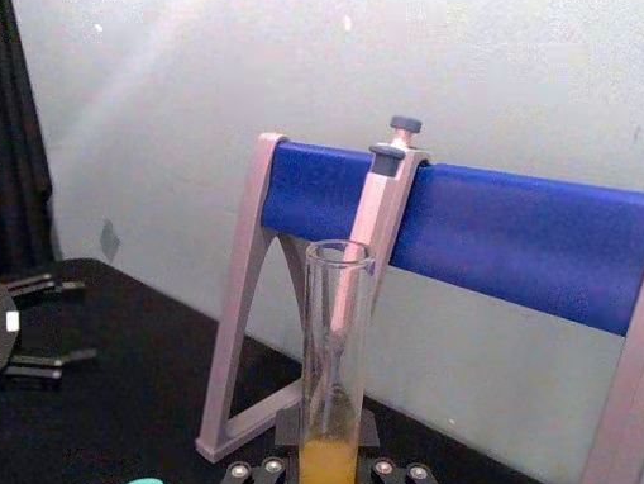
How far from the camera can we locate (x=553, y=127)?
36.0 centimetres

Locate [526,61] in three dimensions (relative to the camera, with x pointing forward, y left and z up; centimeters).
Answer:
(36.2, -14.4, 12.7)

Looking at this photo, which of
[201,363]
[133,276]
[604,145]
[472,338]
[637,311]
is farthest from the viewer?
[133,276]

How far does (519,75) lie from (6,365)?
1.370 ft

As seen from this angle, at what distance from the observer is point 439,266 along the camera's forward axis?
29.7 centimetres

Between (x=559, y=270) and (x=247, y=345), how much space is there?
16.89 inches

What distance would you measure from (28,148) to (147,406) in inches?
25.67

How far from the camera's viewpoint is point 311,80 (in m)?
0.489

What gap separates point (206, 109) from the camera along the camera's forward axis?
0.598 metres

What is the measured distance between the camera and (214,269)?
0.661 m

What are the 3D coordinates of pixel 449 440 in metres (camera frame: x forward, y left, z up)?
(0.461, -0.119, -0.186)

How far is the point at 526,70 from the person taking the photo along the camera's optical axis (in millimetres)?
364

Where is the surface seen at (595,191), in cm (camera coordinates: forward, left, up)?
(25.1, -13.4, 2.4)

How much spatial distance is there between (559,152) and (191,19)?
0.432 meters

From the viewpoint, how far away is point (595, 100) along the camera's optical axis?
0.340m

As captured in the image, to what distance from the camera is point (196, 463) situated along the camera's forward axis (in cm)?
41.6

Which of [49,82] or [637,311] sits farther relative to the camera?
[49,82]

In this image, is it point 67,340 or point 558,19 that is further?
point 67,340

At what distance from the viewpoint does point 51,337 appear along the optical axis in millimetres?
607

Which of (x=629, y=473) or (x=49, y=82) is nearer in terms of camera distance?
(x=629, y=473)

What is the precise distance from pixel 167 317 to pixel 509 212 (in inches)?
20.55

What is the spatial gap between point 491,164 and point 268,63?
0.839 feet

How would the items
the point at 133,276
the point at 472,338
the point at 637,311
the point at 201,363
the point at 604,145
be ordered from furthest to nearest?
the point at 133,276
the point at 201,363
the point at 472,338
the point at 604,145
the point at 637,311
